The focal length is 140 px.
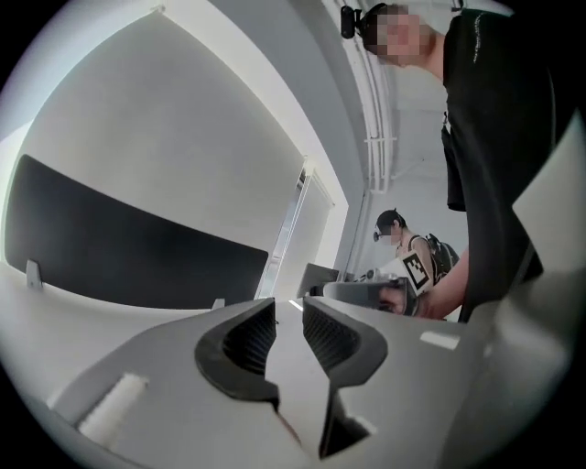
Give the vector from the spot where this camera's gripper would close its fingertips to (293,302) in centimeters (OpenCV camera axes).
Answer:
(0.8, 38.1, 68.0)

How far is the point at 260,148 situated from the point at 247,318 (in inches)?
31.76

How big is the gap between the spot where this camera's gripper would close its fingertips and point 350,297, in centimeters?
8.2

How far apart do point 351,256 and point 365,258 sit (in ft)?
1.589

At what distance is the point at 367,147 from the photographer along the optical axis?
206.6 cm

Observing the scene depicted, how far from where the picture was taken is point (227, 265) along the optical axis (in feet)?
1.395

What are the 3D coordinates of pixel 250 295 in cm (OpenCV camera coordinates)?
(-16.3, 25.8, 51.7)

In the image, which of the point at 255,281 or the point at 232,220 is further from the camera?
the point at 232,220

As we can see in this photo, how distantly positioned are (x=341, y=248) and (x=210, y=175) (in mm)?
1652

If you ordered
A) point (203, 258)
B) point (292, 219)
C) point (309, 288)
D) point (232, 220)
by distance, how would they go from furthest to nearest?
point (292, 219) → point (309, 288) → point (232, 220) → point (203, 258)

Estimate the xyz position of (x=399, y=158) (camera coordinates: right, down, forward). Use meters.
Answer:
(2.687, -1.825, 2.660)

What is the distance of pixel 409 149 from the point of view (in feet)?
7.577

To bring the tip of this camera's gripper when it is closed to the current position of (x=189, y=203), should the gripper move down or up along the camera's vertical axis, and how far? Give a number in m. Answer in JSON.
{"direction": "up", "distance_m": 0.160}

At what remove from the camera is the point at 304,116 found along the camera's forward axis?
2.263ft

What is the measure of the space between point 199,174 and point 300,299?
3.006 feet

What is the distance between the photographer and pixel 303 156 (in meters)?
1.037

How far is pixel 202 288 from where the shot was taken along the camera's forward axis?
0.363 m

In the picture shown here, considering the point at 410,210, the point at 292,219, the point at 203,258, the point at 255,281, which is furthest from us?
the point at 410,210

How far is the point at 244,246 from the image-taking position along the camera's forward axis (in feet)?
1.543

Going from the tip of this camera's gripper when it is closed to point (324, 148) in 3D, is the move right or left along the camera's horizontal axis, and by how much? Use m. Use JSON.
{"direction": "right", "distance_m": 0.247}

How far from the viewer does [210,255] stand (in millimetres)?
375

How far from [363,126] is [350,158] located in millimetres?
798

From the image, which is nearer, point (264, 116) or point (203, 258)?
point (203, 258)

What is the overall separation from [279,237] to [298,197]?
390mm

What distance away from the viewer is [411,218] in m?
2.479

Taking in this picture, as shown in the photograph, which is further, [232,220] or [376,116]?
[376,116]

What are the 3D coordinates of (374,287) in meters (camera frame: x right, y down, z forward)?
(0.108, 0.071, 0.155)
